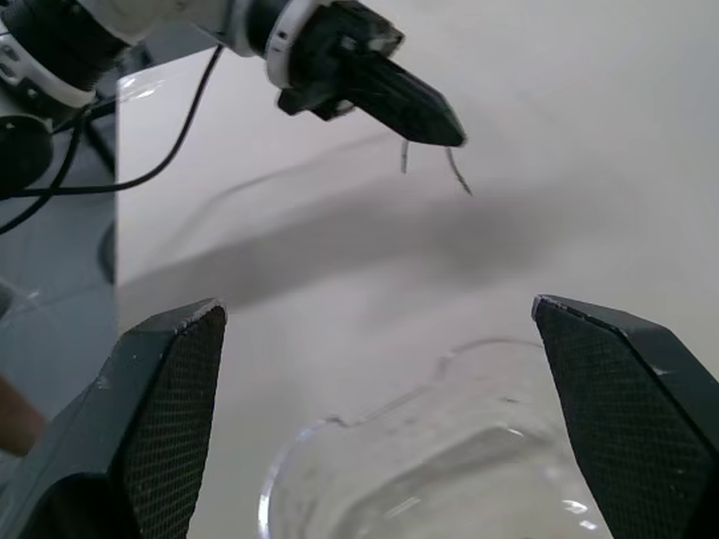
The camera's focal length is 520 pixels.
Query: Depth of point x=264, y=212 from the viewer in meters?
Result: 0.443 metres
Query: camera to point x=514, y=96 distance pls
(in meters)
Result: 0.486 metres
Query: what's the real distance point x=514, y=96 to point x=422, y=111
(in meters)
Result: 0.230 metres
